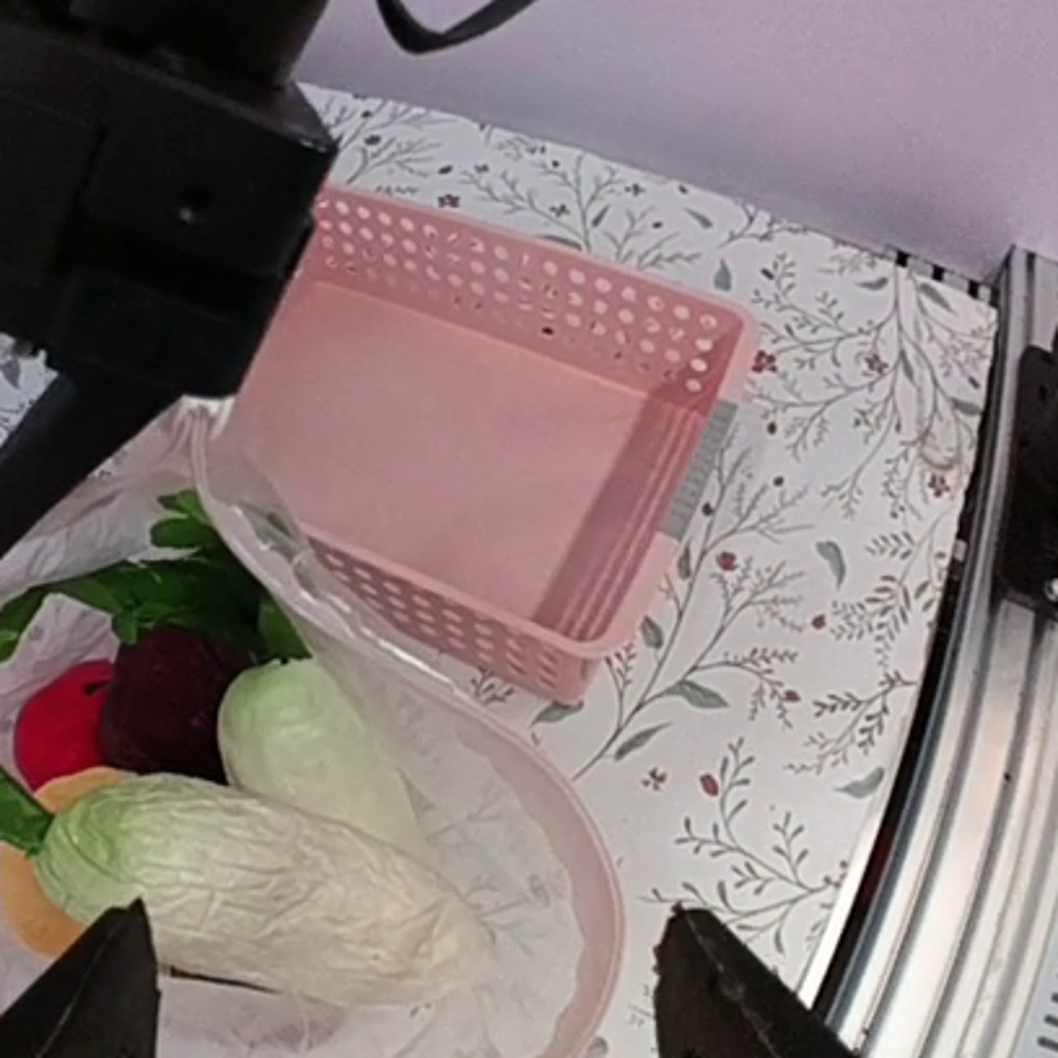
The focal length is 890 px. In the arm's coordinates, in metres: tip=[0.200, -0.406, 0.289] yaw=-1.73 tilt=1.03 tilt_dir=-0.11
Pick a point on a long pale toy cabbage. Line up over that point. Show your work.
Long pale toy cabbage: at (263, 888)
Going straight down, the gripper lands at: (460, 1007)
Error right in the picture ≈ -0.042 m
Error up in the picture ≈ 0.025 m
Picture right, in the arm's axes = (cos(yaw), sin(yaw)) = (cos(-1.73), sin(-1.73)) = (-0.159, -0.987)
Picture up, in the arm's axes = (-sin(yaw), cos(yaw)) = (0.987, -0.159)
Move = error right × picture right + error up × picture up = -0.042 × (-0.159, -0.987) + 0.025 × (0.987, -0.159) = (0.031, 0.037) m
Target = tip + move = (0.200, -0.406) + (0.031, 0.037) = (0.231, -0.369) m
Distance to move = √(0.031² + 0.037²) = 0.048 m
Already lined up (within 0.02 m)? 0.048 ≥ 0.02, so no
